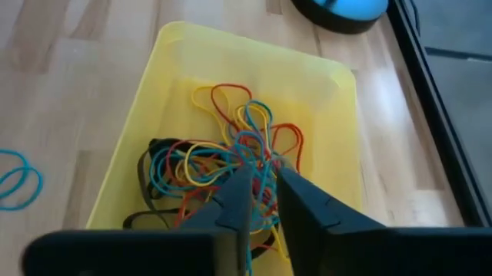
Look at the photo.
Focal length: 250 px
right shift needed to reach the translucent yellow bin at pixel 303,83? yes
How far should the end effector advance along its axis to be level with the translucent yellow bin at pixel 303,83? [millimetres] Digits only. 185
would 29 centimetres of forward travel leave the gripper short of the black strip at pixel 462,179 no
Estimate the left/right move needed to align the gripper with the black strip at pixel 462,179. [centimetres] right: 24.3
